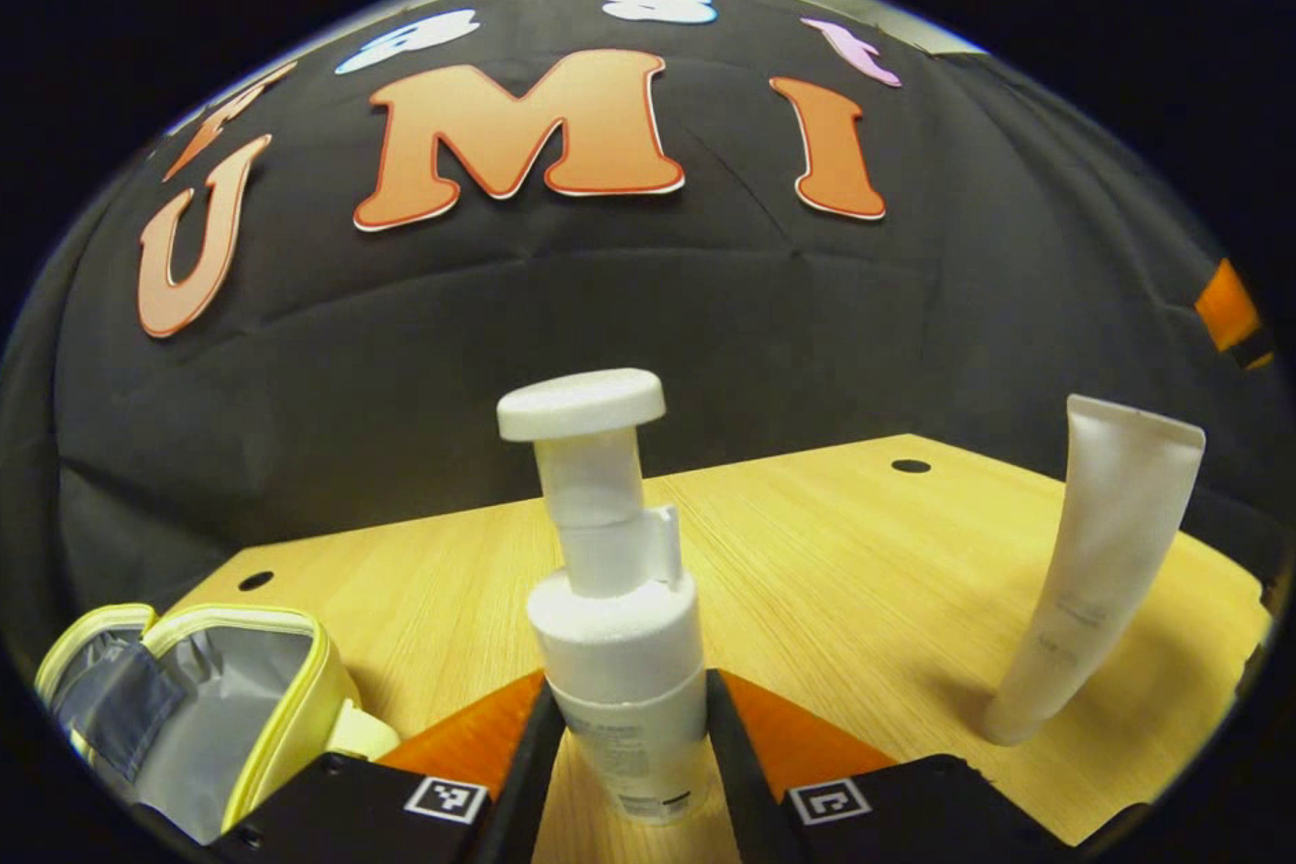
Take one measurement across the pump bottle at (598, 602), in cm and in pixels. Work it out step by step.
Physical span ≈ 4.2 cm
Edges: (529, 615), (695, 586)
Span in pixels = √((695 - 529)² + (615 - 586)²) = 169 px
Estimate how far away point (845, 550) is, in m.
0.332
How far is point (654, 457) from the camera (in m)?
0.555
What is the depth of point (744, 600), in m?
0.291
